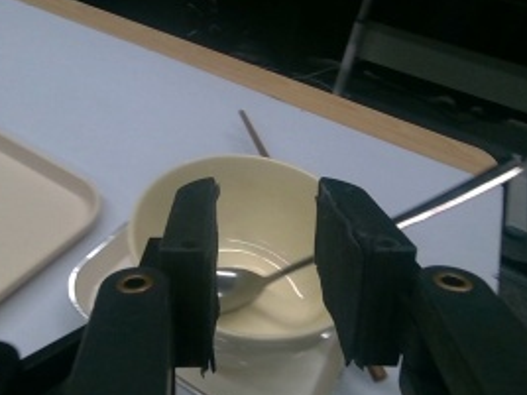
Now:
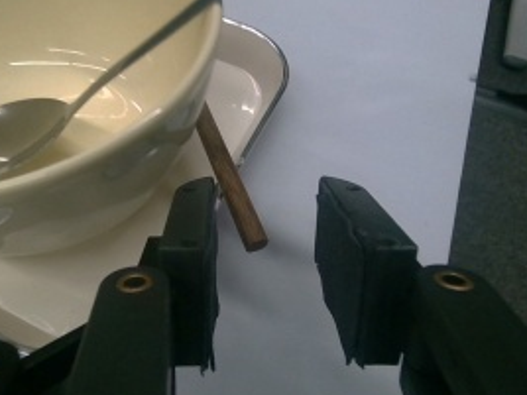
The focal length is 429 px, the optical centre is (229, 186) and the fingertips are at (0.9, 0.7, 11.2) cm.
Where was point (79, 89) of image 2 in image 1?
[267, 269]
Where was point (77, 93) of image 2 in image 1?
[267, 272]
